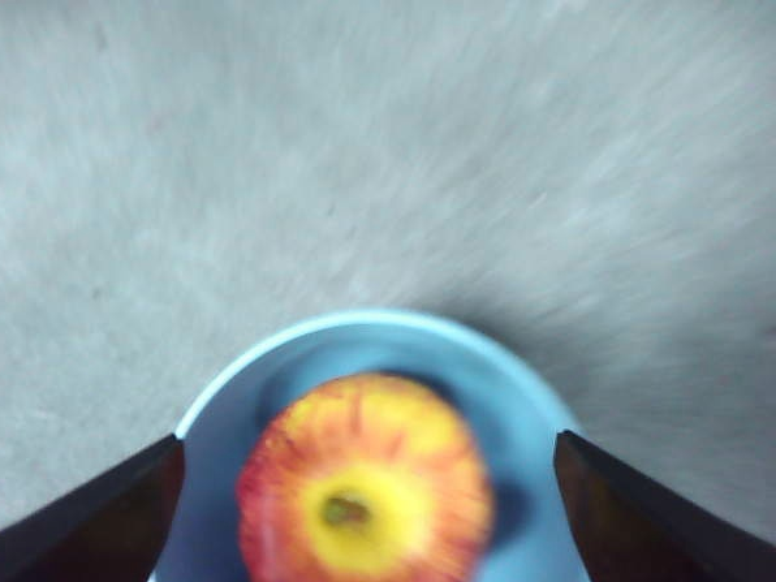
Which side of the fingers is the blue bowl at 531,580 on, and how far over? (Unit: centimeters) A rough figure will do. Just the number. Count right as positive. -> 5
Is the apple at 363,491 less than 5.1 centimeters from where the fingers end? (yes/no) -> yes
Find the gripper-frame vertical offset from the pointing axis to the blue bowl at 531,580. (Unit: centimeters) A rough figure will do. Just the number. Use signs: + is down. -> 7
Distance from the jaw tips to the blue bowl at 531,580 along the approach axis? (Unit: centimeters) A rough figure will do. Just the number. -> 3
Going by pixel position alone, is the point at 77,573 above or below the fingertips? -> below
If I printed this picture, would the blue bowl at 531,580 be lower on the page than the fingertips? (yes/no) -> yes
